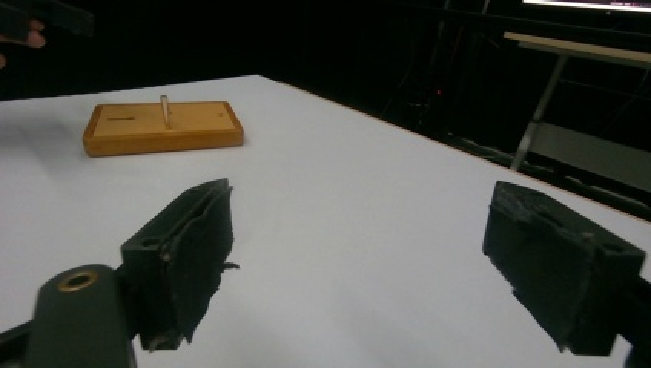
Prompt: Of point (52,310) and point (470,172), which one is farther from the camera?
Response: point (470,172)

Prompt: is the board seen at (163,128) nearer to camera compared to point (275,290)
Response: no

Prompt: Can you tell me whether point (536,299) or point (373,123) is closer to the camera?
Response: point (536,299)

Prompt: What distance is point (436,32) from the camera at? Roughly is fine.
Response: 215 centimetres

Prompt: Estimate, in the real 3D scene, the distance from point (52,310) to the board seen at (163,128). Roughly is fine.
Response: 38 centimetres

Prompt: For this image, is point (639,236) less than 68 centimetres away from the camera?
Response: yes

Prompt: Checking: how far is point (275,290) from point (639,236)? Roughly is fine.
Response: 38 centimetres

